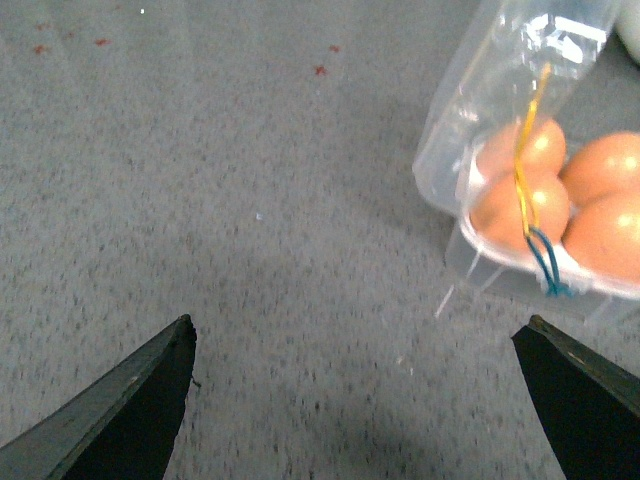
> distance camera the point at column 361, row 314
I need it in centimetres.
That's 19.9 centimetres.
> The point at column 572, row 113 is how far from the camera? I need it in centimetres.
Roughly 33.3 centimetres.
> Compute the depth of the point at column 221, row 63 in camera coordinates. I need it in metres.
The depth is 0.356 metres.
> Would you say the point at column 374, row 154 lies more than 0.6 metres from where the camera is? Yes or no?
no
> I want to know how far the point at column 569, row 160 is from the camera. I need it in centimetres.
Looks like 22.4 centimetres.
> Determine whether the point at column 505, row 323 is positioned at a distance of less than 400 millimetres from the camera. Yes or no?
yes
